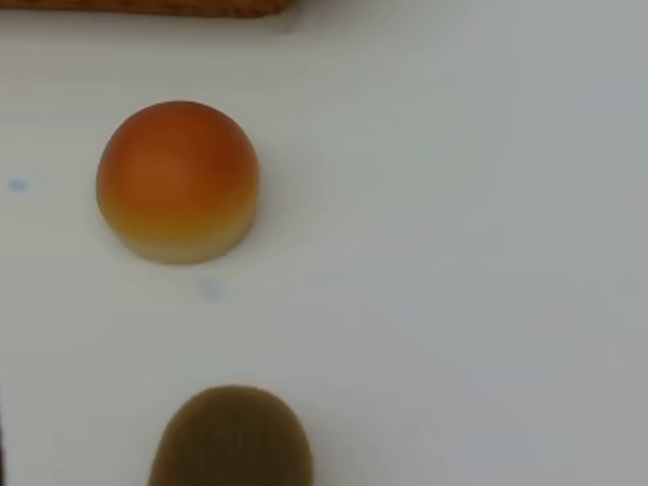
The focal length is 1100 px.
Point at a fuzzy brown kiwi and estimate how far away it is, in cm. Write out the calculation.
Pixel: (231, 465)
Endpoints: (153, 466), (311, 466)
Apparent span = 311 - 153 = 158 px
True span ≈ 5.0 cm
Depth = focal length * true span / apparent span = 1100 * 5.0 / 158 = 34.8 cm
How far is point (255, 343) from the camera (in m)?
0.43
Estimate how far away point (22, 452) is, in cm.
39.4
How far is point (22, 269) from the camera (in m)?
0.45
